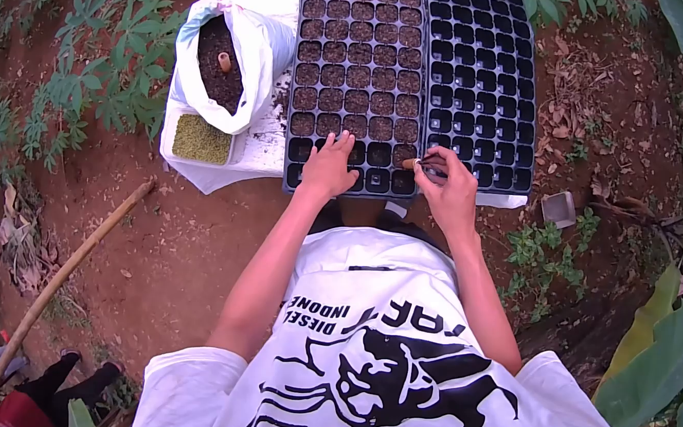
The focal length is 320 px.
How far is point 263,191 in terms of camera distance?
54.99 inches

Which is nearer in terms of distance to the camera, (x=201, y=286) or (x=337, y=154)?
(x=337, y=154)

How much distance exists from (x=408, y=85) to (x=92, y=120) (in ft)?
5.503

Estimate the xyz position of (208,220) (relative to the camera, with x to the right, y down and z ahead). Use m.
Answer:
(-0.659, 0.038, 1.475)

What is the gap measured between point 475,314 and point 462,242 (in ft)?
0.350

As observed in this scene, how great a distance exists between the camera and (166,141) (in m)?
0.615

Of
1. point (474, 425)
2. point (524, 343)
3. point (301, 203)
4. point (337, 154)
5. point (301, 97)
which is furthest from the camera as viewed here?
point (524, 343)

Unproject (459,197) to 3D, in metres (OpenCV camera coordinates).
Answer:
(0.164, -0.022, 0.420)

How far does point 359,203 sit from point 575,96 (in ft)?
4.097

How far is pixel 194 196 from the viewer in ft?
4.776

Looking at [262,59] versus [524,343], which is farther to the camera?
[524,343]

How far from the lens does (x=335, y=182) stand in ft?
1.618

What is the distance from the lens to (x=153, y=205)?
4.727 ft

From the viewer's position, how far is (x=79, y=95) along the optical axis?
0.647 meters

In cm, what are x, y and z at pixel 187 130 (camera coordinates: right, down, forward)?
(-34.9, -18.1, 63.2)

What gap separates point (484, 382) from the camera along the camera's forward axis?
236mm

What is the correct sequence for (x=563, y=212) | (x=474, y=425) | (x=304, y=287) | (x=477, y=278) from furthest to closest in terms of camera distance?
1. (x=563, y=212)
2. (x=477, y=278)
3. (x=304, y=287)
4. (x=474, y=425)

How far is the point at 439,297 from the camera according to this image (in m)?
0.372

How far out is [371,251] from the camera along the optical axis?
459mm

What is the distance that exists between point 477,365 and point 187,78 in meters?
0.635

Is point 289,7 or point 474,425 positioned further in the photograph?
point 289,7

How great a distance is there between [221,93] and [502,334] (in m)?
0.618

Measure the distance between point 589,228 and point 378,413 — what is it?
0.975 m
